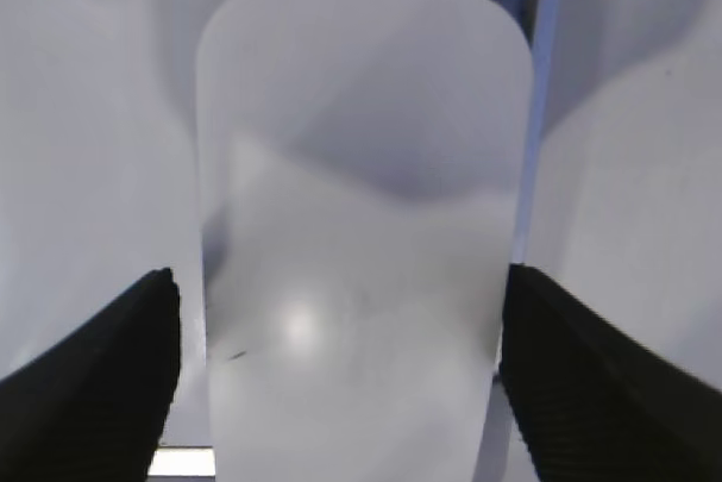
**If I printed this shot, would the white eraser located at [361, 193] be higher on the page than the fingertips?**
yes

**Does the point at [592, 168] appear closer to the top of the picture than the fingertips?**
yes

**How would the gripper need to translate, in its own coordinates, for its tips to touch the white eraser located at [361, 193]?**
right 0.2 inches, up 1.0 inches and forward 0.0 inches

